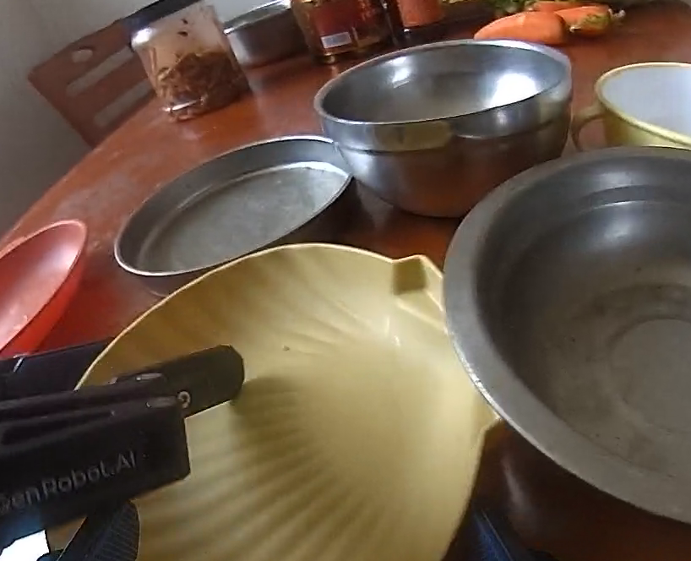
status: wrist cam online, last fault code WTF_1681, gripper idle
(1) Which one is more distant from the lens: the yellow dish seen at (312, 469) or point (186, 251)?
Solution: It's point (186, 251).
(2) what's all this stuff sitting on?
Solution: It's sitting on a reddish-brown table.
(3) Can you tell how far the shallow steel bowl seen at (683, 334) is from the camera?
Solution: Looks like 6.0 inches.
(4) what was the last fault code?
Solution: The last fault code was WTF_1681.
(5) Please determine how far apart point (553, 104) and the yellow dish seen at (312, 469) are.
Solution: About 6.3 inches, straight-line.
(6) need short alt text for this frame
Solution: Gripper over a yellow shell-shaped dish among metal bowls
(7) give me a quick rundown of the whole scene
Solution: A dark gripper reaches over a yellow shell-shaped dish on a reddish-brown table. Around it are several metal bowls and pans, part of a red bowl and a yellow cup with a white inside. Jars and carrots sit toward the back, with a chair behind the table.
